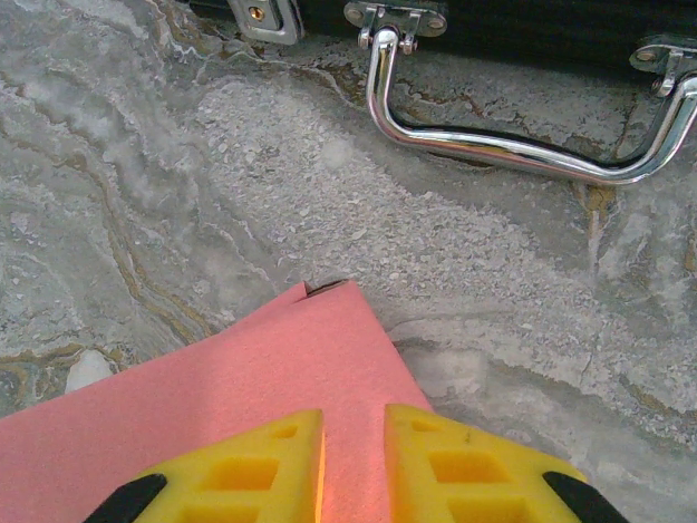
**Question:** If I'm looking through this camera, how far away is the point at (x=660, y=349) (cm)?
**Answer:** 14.1 centimetres, roughly.

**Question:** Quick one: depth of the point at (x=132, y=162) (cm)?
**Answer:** That's 18.3 centimetres.

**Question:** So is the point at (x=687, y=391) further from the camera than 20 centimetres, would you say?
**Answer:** no

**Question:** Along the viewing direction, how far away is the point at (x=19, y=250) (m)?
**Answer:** Estimated at 0.181 metres.

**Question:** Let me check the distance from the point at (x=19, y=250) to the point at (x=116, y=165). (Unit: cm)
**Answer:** Around 5.3 centimetres.

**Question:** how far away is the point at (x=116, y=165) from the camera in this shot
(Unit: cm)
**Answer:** I'd estimate 18.4 centimetres.

